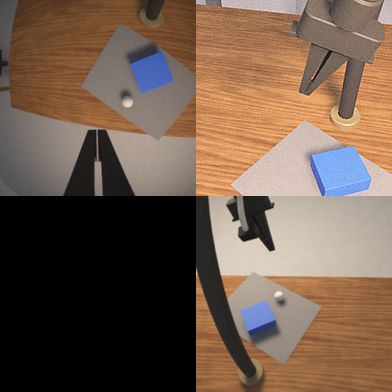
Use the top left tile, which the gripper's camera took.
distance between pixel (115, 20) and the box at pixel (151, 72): 9 inches
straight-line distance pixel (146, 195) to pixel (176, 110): 67 inches
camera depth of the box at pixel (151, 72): 14 inches
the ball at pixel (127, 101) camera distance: 16 inches
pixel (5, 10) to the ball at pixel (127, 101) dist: 106 inches
